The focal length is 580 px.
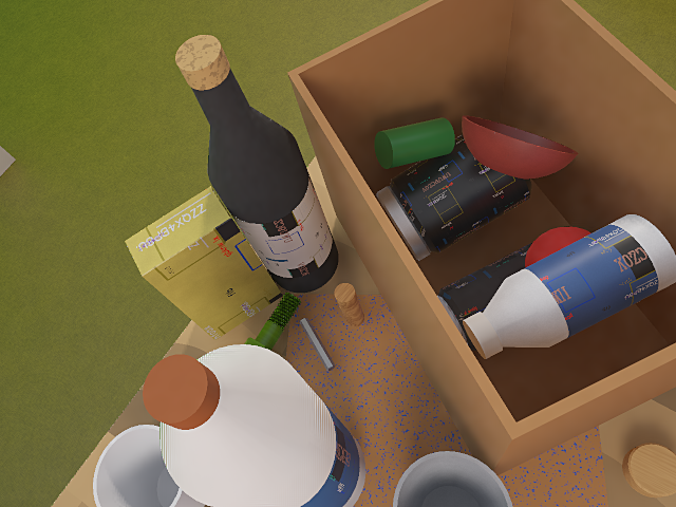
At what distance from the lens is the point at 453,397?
43.7 centimetres

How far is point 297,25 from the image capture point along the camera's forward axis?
2132mm

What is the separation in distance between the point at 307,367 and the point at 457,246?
0.632 ft

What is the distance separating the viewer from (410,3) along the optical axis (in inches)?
81.83

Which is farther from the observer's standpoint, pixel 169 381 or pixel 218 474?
pixel 218 474

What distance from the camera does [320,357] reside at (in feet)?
1.832

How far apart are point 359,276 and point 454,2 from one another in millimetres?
270

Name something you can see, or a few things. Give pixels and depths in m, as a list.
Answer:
- bottle (260, 174): 0.423 m
- jar (449, 200): 0.506 m
- cup (136, 473): 0.505 m
- cylinder (350, 304): 0.521 m

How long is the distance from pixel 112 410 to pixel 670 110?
5.135 ft

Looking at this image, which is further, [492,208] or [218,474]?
[492,208]

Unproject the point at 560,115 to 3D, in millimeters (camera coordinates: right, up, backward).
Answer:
(186, 116, -499)

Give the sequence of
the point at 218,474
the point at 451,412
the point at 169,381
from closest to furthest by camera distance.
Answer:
1. the point at 169,381
2. the point at 218,474
3. the point at 451,412

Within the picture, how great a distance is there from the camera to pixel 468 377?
333mm

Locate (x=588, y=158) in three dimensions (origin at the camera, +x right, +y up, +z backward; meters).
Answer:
(0.206, 0.078, -0.491)

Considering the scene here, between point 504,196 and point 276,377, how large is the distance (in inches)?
11.67

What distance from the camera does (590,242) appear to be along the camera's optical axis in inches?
15.59

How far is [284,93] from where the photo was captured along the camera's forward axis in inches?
78.56

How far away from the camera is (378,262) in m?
0.472
